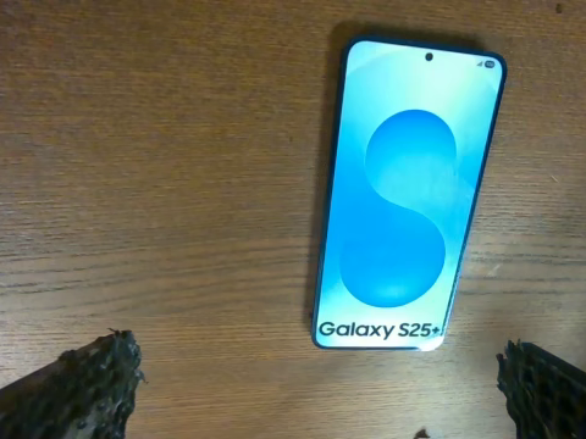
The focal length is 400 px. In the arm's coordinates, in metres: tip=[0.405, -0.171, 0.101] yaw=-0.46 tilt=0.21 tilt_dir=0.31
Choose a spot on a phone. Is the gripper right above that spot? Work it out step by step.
Phone: pixel (420, 89)
Spot straight below the gripper: (292, 221)
Gap right in the picture ≈ 0.057 m
Gap up in the picture ≈ 0.064 m
Picture right, in the arm's axes = (cos(yaw), sin(yaw)) = (cos(-0.46), sin(-0.46)) = (0.896, -0.444)
Picture up, in the arm's axes = (-sin(yaw), cos(yaw)) = (0.444, 0.896)
Move = gap right · picture right + gap up · picture up = 0.057 · (0.896, -0.444) + 0.064 · (0.444, 0.896) = (0.079, 0.032) m
New position = tip + move = (0.405, -0.171) + (0.079, 0.032) = (0.484, -0.139) m
Length of the move = √(0.079² + 0.032²) = 0.085 m
Lined up (within 0.02 m)? 0.085 ≥ 0.02, so no
